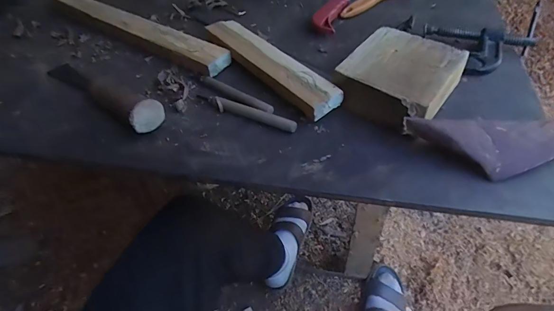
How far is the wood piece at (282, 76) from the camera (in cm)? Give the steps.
Opposite edges: (207, 25), (333, 109)
Real size ≈ 18.0 cm
Apparent size = √((333 − 207)² + (109 − 25)²) = 151 px
Focal length ≈ 350 px
Distance = focal length × real size ÷ apparent size = 350 × 18.0 ÷ 151 = 41.7 cm
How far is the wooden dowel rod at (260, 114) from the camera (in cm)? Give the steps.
Opposite edges: (215, 102), (296, 129)
Real size ≈ 9.3 cm
Apparent size = √((296 − 215)² + (129 − 102)²) = 85 px
Distance = focal length × real size ÷ apparent size = 350 × 9.3 ÷ 85 = 38.3 cm
